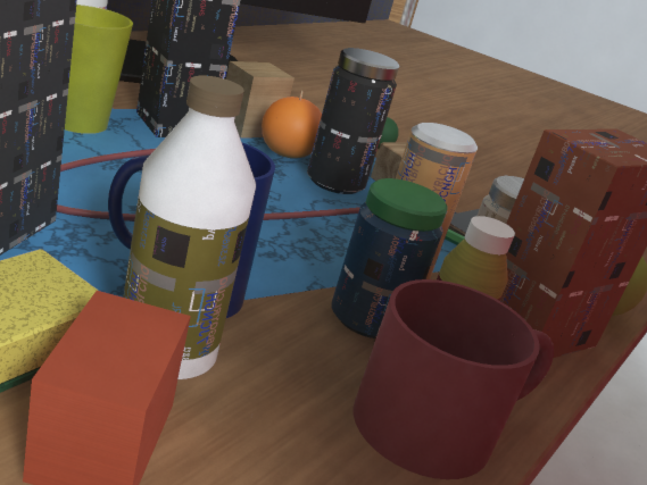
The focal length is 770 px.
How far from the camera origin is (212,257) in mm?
437

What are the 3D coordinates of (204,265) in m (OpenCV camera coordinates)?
(-0.068, 0.013, 0.437)

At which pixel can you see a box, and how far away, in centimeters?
(583, 230), 54.3 centimeters

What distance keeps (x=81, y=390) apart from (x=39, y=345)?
3.84 inches

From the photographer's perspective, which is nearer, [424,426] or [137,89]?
[424,426]

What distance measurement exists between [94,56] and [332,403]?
43.5cm

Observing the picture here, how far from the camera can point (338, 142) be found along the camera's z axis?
2.527ft

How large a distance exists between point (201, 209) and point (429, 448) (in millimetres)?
188

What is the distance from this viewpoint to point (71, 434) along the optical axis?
14.02 inches

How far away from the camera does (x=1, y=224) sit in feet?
1.736

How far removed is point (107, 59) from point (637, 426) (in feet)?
5.490

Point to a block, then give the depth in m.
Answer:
(257,92), 0.856 m

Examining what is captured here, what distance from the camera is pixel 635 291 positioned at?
2.180 feet

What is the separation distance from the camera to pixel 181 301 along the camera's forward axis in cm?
44.5

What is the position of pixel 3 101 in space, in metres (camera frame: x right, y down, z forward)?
(-0.206, -0.091, 0.484)

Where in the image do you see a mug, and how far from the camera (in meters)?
(441, 391), 0.428 meters

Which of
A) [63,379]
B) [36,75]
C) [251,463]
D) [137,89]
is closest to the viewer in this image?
[63,379]

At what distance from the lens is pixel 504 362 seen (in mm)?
489

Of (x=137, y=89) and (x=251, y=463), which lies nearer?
(x=251, y=463)

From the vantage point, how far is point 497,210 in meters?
0.648
